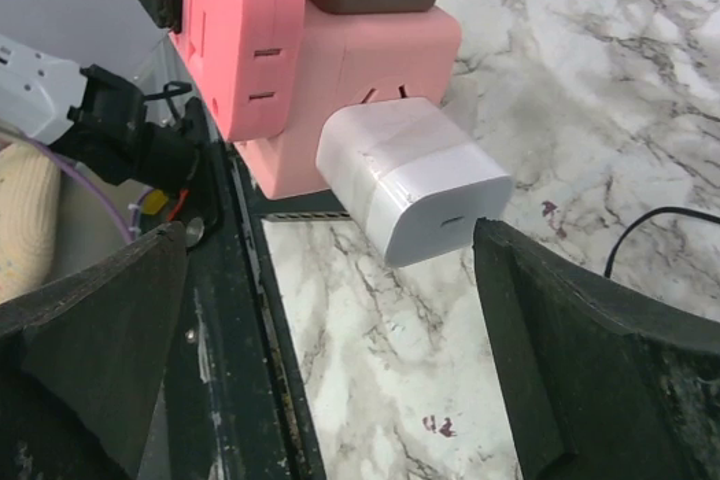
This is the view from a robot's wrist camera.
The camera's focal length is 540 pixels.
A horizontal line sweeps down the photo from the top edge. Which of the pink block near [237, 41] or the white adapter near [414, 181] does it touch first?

the pink block

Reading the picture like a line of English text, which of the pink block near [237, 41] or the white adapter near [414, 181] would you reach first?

the pink block

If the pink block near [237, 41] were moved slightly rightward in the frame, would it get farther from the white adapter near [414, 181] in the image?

no

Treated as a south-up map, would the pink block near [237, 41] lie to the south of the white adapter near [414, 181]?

yes

